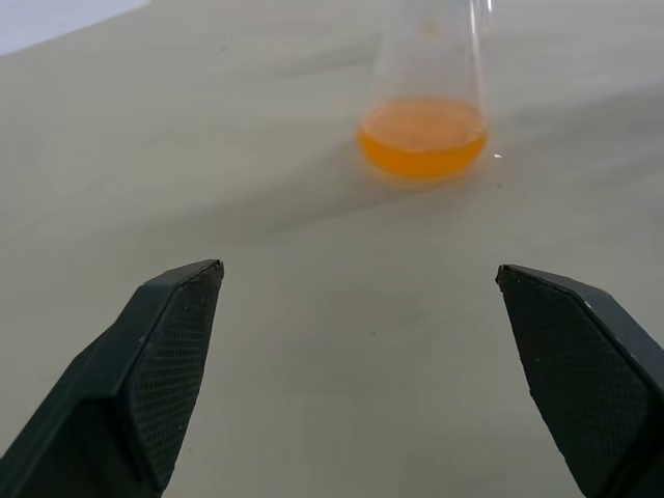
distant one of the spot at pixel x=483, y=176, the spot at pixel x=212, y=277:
The spot at pixel x=483, y=176
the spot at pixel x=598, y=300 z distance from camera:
0.072 m
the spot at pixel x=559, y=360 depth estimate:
0.075 m
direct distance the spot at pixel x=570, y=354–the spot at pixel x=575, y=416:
0.011 m
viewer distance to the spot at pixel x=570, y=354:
0.072 m
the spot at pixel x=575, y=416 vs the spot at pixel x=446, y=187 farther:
The spot at pixel x=446, y=187
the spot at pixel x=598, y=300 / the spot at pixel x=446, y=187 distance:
0.170 m
